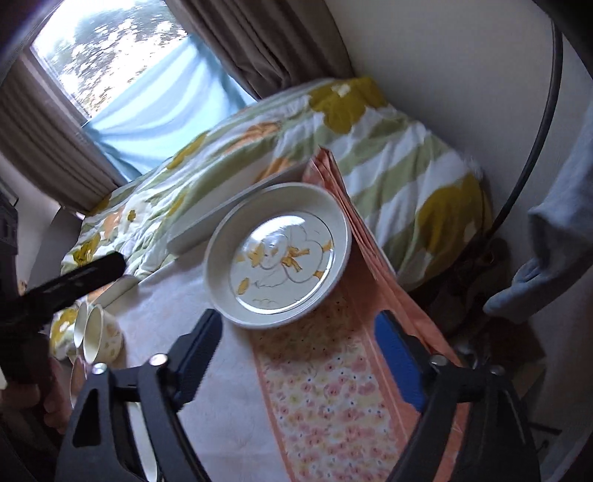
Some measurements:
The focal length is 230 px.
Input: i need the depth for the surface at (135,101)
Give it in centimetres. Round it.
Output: 92 centimetres
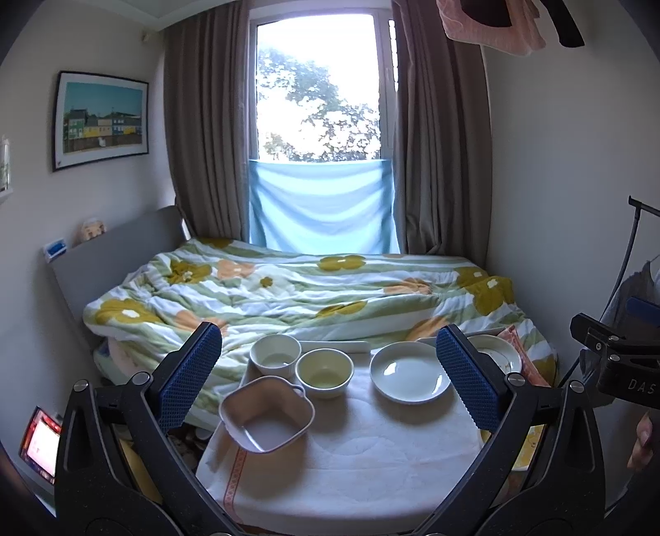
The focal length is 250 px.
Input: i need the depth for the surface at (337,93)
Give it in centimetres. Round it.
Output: 150 centimetres
